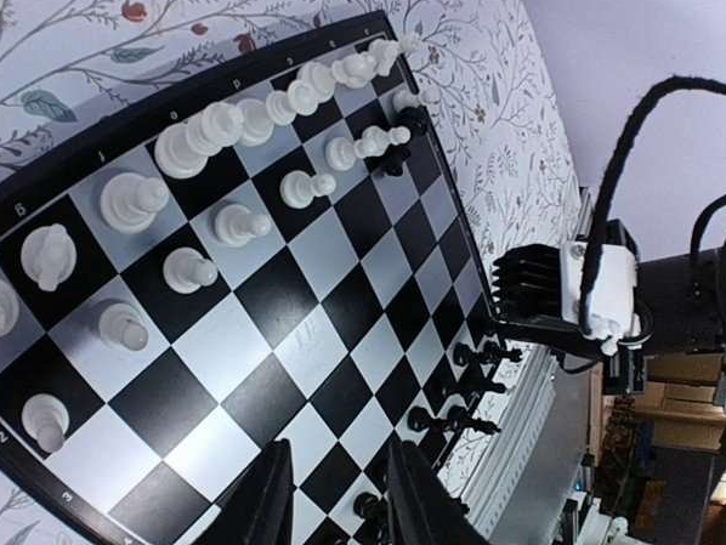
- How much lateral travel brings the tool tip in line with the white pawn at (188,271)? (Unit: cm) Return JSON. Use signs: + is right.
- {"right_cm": -5.1}
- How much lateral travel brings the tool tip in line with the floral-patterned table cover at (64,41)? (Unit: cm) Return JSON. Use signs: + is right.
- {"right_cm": -10.4}
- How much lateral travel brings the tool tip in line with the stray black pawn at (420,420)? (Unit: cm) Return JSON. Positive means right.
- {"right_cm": 4.7}
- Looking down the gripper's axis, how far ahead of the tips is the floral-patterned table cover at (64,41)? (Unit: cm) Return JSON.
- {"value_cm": 7.8}
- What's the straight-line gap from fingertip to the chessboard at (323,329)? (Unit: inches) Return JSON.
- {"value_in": 3.6}
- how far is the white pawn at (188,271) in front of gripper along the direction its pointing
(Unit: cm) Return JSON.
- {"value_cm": 5.2}
